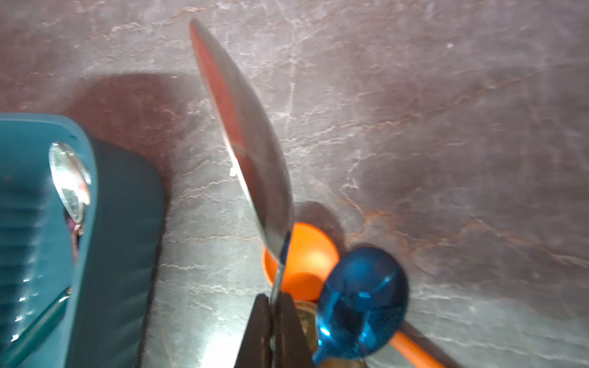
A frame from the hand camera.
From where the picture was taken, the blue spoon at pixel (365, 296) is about 0.139 meters away.
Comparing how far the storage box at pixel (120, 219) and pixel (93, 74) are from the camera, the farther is pixel (93, 74).
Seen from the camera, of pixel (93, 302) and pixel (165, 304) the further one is pixel (165, 304).
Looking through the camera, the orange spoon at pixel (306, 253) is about 0.156 meters away.
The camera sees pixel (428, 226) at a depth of 0.144 meters.
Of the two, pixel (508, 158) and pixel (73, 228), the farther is pixel (73, 228).
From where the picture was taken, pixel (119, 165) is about 0.145 meters away.
